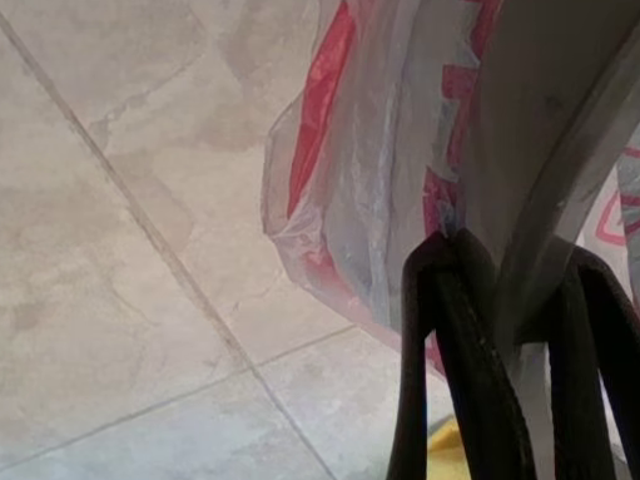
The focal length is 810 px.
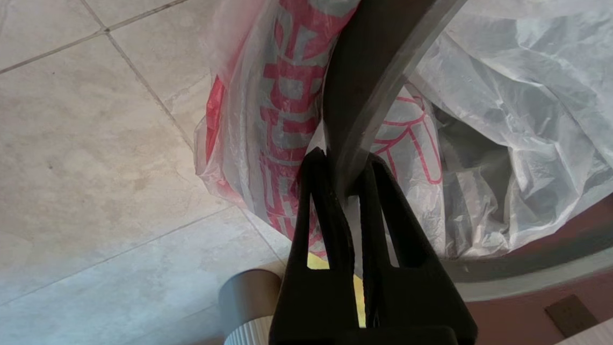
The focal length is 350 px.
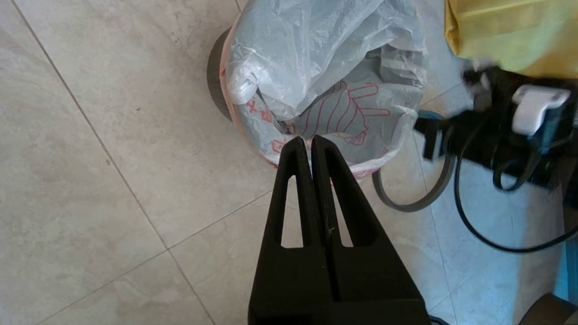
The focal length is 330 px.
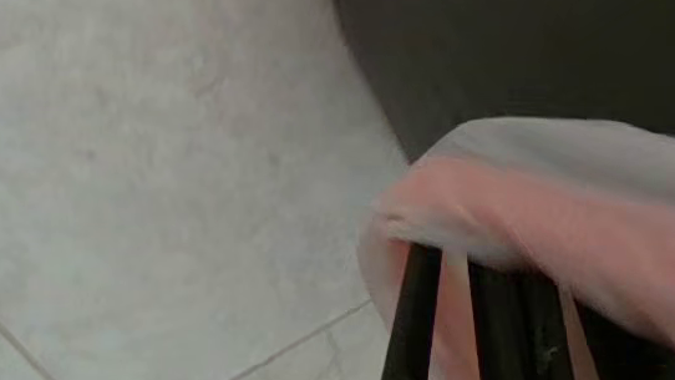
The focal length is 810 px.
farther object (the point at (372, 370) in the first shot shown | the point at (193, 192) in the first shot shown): the point at (372, 370) in the first shot shown
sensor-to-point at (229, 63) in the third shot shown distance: 32.0 centimeters
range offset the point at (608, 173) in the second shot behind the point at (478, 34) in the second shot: 2.4 centimeters
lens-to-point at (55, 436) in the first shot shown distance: 54.8 centimeters
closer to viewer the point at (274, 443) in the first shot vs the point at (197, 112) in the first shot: the point at (197, 112) in the first shot
